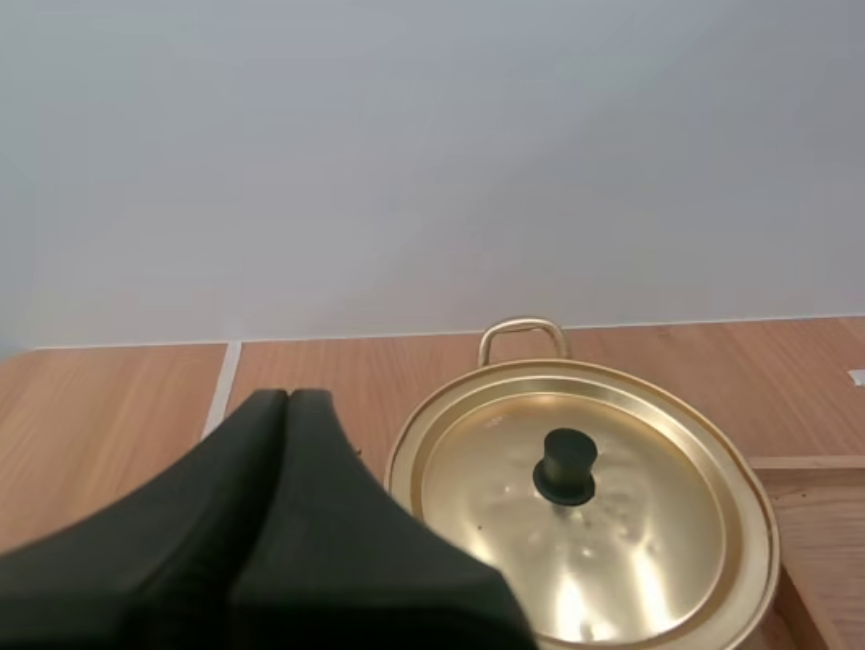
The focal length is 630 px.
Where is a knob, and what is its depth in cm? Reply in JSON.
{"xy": [566, 467], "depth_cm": 27.0}
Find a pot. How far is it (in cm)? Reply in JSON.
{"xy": [606, 522], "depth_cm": 27.0}
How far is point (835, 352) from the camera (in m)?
0.442
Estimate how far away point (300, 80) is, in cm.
39.3
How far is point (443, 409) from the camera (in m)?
0.337
